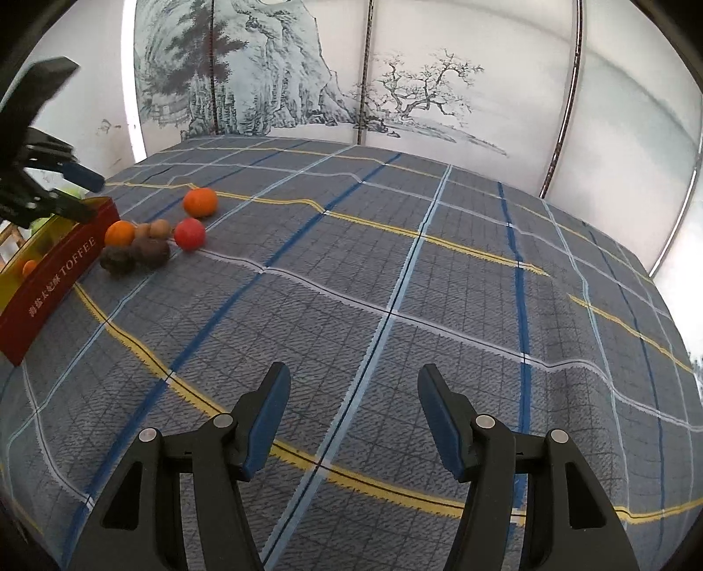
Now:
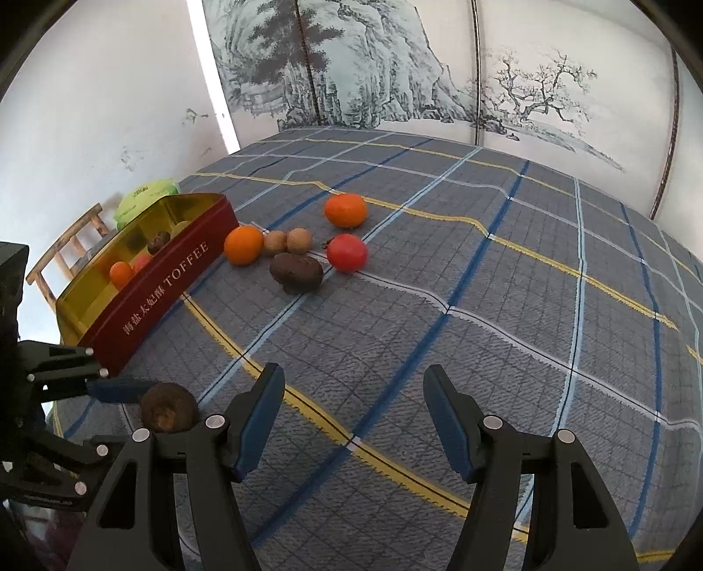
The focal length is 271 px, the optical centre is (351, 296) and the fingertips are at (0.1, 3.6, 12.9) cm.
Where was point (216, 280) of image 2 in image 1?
[98, 268]
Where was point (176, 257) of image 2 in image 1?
[69, 250]
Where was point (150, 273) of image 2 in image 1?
[48, 264]
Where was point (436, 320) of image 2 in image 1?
[251, 279]
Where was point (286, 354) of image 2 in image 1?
[133, 314]
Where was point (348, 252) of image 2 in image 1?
[188, 232]
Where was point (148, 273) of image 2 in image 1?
[46, 264]
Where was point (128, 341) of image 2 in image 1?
[33, 324]
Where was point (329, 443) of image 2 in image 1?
[150, 375]
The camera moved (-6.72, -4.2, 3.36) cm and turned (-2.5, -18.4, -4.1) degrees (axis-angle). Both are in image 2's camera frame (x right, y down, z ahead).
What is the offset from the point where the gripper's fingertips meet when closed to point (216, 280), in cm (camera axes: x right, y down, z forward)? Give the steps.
In image 1: (98, 268)
Lens distortion: too large to triangulate
Estimated depth ≈ 23.4 cm
Right of the camera ≈ -12.8 cm
Down from the camera ≈ -1.6 cm
From the fingertips = (right, down, depth) - fingertips = (-12.8, -1.6, 23.4) - (0.1, 3.6, 12.9) = (-12.9, -5.2, 10.5) cm
Would the fingertips close on that exact spot? no
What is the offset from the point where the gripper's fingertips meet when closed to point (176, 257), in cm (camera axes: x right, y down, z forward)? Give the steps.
In image 1: (69, 250)
Lens distortion: too large to triangulate
Estimated depth ≈ 21.6 cm
Right of the camera ≈ -16.5 cm
Down from the camera ≈ -3.8 cm
From the fingertips = (right, down, depth) - fingertips = (-16.5, -3.8, 21.6) - (0.1, 3.6, 12.9) = (-16.6, -7.4, 8.7) cm
Would the fingertips close on that exact spot? no
